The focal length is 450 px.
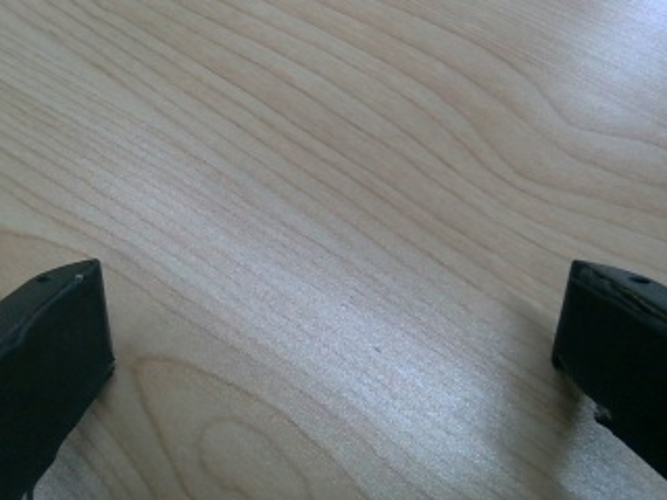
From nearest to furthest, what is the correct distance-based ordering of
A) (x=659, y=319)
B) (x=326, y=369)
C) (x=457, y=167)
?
1. (x=659, y=319)
2. (x=326, y=369)
3. (x=457, y=167)

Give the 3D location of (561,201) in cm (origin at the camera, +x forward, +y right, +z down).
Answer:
(11.9, 5.7, -1.2)

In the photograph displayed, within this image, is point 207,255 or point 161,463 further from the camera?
point 207,255

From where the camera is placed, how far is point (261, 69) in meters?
0.132

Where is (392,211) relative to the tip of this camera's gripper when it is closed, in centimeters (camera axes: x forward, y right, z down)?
(0.1, 1.6, -1.8)

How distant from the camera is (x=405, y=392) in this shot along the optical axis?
0.311 ft

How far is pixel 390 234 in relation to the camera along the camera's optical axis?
0.111 m

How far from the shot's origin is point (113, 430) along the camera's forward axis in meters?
0.086

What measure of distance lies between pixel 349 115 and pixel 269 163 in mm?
27

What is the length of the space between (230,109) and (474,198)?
0.229 ft

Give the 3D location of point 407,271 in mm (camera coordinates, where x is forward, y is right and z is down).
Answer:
(107, 17, 5)

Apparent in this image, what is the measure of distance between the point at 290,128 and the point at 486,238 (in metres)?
0.058

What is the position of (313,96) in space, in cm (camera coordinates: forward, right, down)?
(12.9, -0.6, -4.4)

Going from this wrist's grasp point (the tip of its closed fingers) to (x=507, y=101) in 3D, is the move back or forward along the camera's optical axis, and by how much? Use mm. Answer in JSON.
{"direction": "forward", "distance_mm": 21}

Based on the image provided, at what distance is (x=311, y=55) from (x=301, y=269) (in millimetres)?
71

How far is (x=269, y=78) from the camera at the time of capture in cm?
13.1

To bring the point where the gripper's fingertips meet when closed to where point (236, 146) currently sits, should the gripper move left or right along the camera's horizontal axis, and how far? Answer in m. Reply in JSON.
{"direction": "left", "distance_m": 0.024}

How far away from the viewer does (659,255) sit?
11.5 centimetres

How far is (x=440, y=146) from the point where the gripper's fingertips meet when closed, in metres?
0.049

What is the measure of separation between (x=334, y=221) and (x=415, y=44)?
68 mm

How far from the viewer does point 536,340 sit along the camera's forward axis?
0.336 feet

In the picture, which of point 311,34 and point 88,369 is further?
point 311,34

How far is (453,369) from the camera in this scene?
98 mm

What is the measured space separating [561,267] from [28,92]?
15.0 cm

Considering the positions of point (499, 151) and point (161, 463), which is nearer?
point (161, 463)

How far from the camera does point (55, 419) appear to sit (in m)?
0.064

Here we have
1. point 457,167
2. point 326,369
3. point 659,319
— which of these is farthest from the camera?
point 457,167
